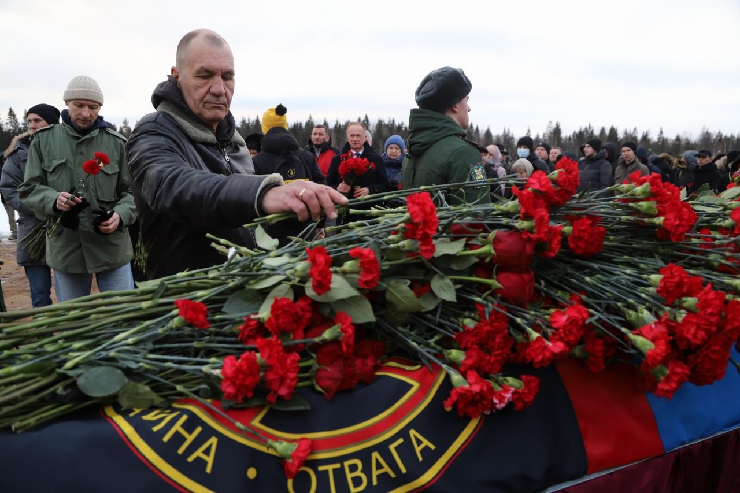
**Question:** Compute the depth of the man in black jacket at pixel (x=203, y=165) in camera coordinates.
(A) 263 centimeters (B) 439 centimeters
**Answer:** (A) 263 centimeters

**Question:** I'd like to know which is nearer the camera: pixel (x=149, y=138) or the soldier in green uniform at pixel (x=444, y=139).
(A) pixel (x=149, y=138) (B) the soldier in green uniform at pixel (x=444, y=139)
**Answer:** (A) pixel (x=149, y=138)

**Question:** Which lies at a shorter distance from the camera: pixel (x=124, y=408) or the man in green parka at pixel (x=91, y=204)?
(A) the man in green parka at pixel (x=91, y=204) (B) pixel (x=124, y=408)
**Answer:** (B) pixel (x=124, y=408)

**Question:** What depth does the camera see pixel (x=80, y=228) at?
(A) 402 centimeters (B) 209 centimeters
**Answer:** (A) 402 centimeters

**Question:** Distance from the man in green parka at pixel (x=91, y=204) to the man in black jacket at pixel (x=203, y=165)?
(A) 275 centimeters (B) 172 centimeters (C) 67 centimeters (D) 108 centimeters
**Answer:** (B) 172 centimeters

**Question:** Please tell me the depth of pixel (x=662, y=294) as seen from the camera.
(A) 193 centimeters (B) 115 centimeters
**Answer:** (A) 193 centimeters

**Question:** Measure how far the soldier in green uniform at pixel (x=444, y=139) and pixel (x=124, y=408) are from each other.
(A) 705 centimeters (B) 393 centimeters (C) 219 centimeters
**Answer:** (C) 219 centimeters

